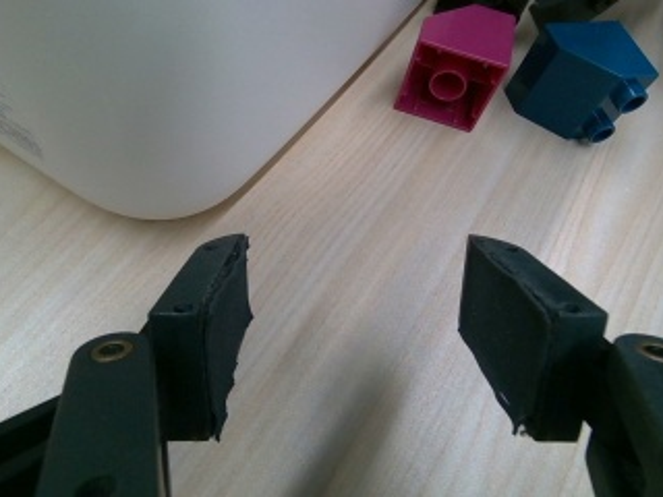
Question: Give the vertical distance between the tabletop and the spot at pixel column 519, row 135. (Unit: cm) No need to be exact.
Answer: roughly 0 centimeters

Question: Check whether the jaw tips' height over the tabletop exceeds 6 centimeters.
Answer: no

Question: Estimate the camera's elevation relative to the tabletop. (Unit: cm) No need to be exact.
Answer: roughly 13 centimeters

